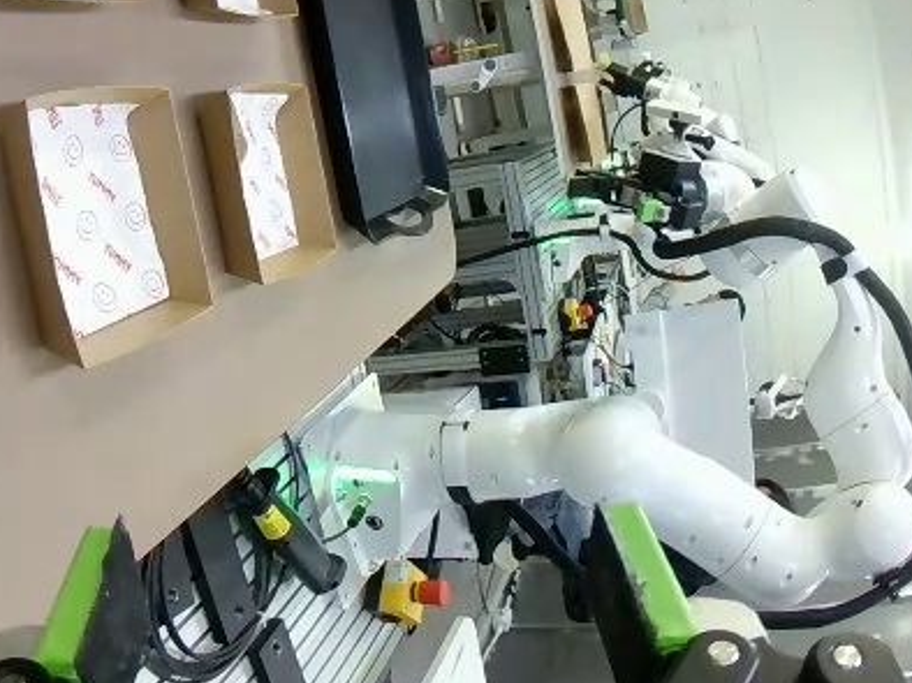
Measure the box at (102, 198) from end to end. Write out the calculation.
Real size ≈ 15.5 cm
Opposite edges: (81, 92), (133, 348)
Size in the image = √((133 - 81)² + (348 - 92)²) = 261 px
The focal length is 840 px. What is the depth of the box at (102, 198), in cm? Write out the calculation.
Depth = focal length × real size / size in the image = 840 × 15.5 / 261 = 49.9 cm
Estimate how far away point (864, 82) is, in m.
4.06
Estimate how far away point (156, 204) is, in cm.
51.9
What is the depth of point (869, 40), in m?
4.01
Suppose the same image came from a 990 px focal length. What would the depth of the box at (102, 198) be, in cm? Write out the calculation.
Depth = focal length × real size / size in the image = 990 × 15.5 / 261 = 58.8 cm
